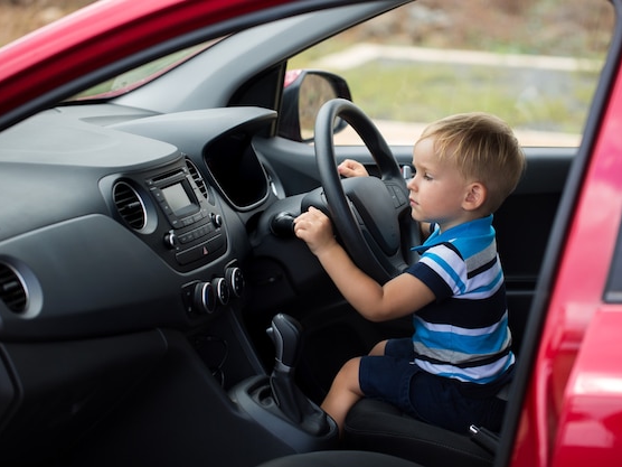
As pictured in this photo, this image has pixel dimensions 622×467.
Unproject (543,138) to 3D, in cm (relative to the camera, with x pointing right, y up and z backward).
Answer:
(169, 69, -677)

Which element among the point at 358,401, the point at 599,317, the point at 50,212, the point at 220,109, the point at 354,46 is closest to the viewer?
the point at 599,317

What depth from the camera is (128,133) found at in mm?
2292

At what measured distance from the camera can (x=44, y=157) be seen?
1.95m

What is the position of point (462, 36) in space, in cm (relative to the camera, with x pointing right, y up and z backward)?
(167, 217, -1026)

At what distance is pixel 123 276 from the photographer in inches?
76.0

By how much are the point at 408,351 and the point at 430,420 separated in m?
0.25

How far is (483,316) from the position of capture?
79.5 inches

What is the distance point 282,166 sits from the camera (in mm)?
2888

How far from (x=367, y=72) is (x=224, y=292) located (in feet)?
22.6

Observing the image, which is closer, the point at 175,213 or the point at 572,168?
the point at 572,168

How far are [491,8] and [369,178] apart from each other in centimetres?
889

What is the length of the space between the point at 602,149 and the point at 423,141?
897 millimetres

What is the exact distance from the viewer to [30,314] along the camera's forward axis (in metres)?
1.72

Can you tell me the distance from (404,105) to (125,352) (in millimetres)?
6029

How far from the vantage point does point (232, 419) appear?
85.1 inches

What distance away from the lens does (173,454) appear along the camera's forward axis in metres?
2.18

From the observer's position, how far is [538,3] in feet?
35.3

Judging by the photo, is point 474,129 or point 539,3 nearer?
point 474,129

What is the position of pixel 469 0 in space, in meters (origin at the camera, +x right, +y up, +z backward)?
(1.86, 2.73, -10.93)

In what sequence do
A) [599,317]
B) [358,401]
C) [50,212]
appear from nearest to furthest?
1. [599,317]
2. [50,212]
3. [358,401]

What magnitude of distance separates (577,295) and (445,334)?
0.95 metres
